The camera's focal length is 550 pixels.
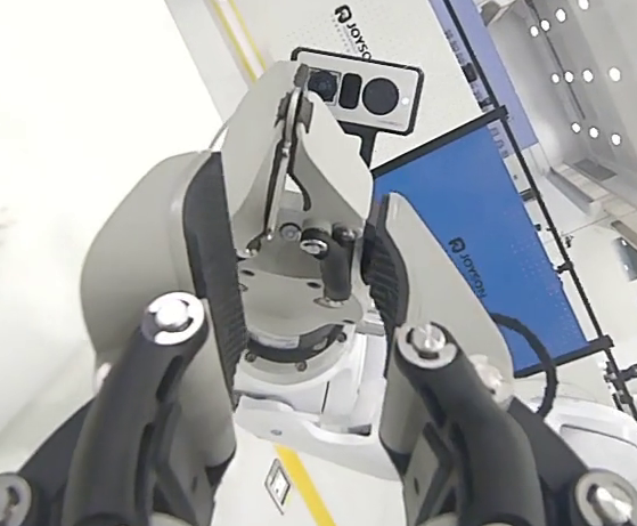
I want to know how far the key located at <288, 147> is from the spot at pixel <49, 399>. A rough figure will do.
roughly 239 mm
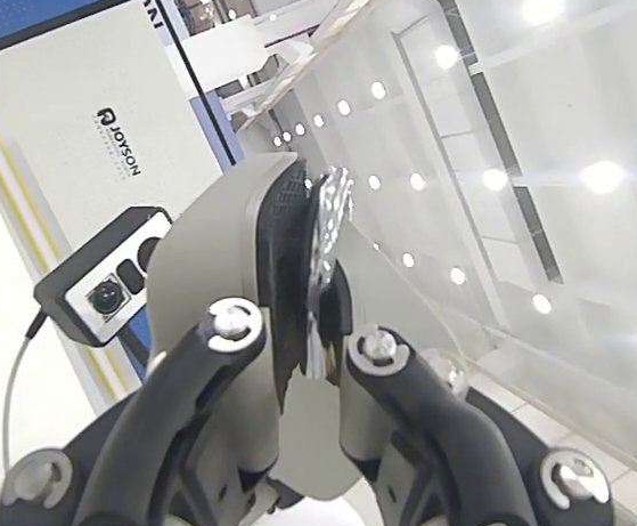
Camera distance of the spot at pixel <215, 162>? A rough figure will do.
About 2883 mm from the camera.
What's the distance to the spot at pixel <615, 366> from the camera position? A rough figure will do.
Close to 5814 mm.
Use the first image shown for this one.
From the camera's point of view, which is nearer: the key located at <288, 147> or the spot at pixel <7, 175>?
The key located at <288, 147> is the nearer one.
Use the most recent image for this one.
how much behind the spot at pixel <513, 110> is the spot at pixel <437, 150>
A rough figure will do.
I'd say 1151 mm.
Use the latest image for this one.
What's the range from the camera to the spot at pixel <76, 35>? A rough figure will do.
Roughly 2660 mm from the viewpoint.
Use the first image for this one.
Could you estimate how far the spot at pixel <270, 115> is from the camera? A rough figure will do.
I'd estimate 143 mm.
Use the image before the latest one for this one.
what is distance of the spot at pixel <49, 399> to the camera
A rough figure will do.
Roughly 308 mm from the viewpoint.
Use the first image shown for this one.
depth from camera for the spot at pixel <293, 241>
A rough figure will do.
That's 185 mm.
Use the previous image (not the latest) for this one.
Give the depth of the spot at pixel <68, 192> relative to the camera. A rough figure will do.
Somewhere near 375 mm.
